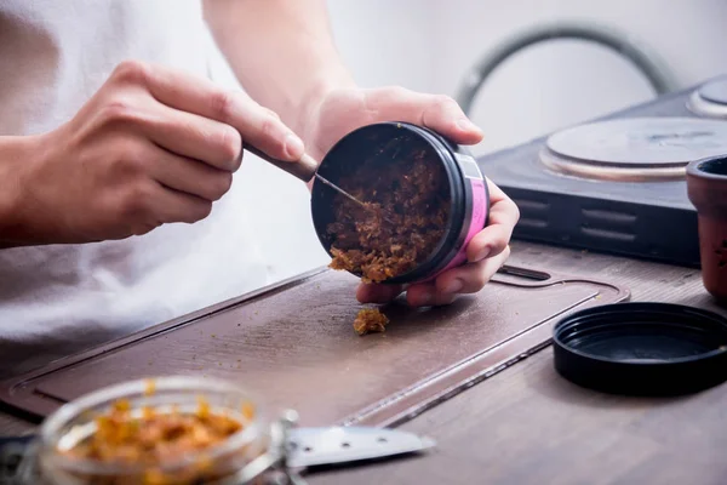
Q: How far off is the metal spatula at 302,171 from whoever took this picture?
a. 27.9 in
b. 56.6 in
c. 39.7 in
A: a
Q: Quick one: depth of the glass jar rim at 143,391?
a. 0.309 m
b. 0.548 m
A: b
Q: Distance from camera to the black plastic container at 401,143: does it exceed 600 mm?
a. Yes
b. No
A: a
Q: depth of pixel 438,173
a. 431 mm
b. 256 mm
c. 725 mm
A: c
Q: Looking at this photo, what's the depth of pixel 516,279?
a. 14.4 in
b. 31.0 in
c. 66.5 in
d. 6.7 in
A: b
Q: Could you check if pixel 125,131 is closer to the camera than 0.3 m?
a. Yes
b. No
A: b
